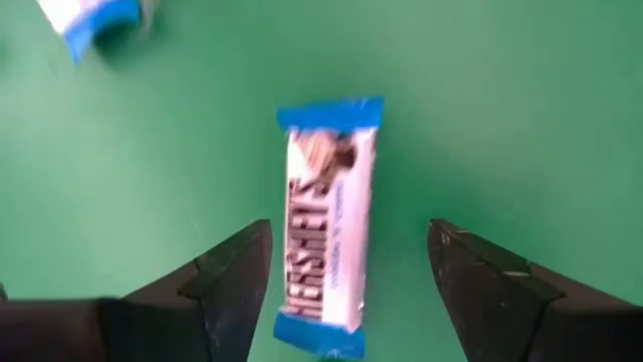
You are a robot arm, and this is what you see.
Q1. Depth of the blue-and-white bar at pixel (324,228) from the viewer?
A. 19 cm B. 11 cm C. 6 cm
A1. B

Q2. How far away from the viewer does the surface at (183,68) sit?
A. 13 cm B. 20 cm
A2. A

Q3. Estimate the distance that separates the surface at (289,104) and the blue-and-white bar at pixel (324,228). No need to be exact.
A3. 5 cm

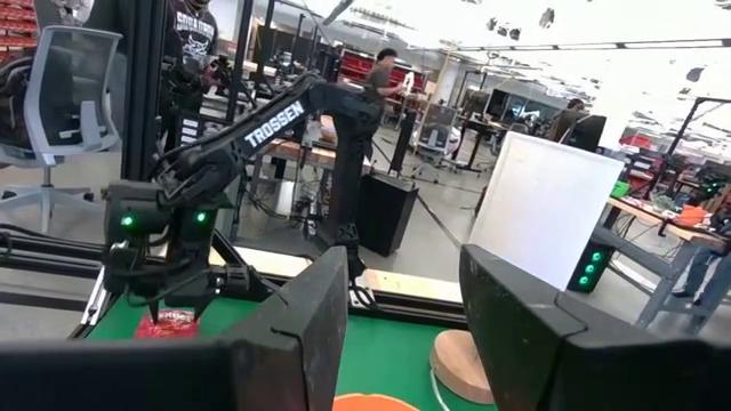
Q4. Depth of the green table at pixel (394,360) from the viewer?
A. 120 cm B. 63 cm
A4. B

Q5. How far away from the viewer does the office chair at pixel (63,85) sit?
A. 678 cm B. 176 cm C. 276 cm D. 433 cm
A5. B

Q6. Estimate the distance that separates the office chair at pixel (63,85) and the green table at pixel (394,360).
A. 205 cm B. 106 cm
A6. A

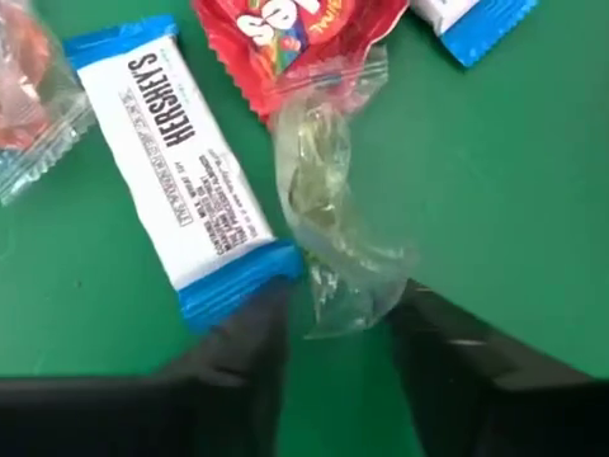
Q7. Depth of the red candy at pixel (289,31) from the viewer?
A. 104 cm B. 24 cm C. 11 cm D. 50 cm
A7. C

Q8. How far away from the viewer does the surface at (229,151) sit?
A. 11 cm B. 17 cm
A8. A

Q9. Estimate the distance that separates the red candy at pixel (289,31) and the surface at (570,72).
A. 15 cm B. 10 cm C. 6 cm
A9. B

